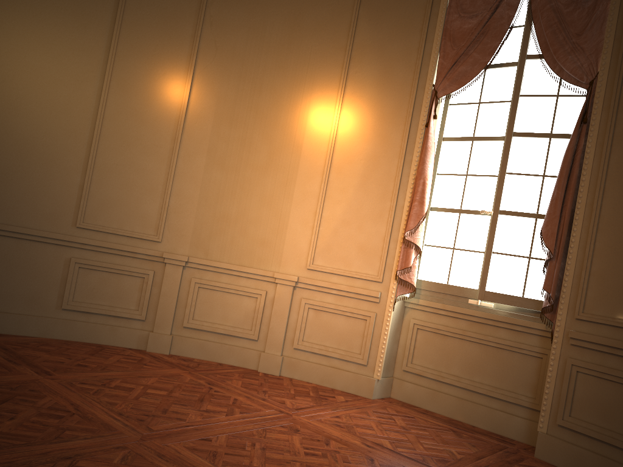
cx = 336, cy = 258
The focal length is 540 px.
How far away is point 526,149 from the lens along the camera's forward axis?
4170 mm

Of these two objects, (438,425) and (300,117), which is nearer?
(438,425)

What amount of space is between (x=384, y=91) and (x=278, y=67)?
1.00m

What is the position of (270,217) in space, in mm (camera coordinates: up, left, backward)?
(365, 595, -4868)

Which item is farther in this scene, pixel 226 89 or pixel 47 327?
pixel 226 89

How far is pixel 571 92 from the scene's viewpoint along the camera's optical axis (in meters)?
4.06

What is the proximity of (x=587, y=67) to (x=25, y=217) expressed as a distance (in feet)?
14.8

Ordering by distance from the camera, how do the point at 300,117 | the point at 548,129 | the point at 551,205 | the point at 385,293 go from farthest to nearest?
the point at 300,117, the point at 385,293, the point at 548,129, the point at 551,205

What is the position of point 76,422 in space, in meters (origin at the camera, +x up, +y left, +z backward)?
(-0.84, 1.32, -2.74)

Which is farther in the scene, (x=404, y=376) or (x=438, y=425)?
(x=404, y=376)

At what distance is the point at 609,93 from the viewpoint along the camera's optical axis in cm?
366

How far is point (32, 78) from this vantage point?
442cm

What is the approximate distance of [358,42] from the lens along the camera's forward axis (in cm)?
482

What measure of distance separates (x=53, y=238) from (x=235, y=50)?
7.52 ft

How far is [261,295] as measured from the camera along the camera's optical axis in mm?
4833

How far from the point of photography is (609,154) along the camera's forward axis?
3.59 meters

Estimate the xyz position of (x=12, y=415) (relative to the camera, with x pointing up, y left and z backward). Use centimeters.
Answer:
(-78, 161, -269)

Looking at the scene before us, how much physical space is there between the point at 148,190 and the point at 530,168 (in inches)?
127

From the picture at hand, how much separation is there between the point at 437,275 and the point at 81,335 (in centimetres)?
310

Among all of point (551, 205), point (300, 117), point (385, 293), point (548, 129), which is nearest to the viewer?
point (551, 205)

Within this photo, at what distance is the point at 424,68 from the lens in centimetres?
460

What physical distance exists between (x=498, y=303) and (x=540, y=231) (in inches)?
27.7

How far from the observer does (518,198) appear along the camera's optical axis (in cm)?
416
